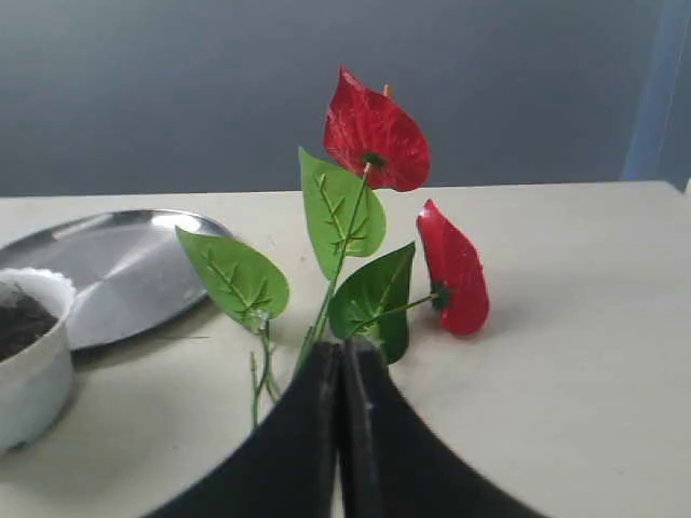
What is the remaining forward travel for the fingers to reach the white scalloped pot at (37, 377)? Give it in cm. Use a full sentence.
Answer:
The fingertips would draw level with the white scalloped pot at (37, 377) after a forward move of 16.9 cm.
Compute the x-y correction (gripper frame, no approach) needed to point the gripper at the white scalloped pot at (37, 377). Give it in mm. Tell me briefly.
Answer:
Move 178 mm to the left and 115 mm down.
